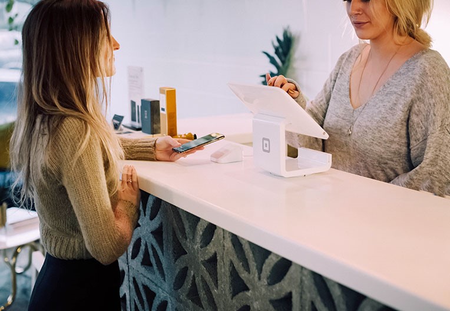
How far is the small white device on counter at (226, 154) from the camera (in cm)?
192.5
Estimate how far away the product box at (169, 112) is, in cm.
240.4
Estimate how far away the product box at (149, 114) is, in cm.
260.9
